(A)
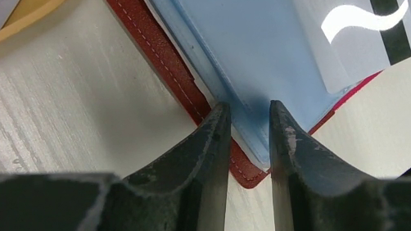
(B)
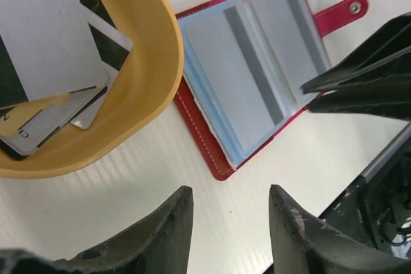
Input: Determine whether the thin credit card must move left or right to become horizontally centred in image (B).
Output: right
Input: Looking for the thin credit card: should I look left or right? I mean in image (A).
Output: right
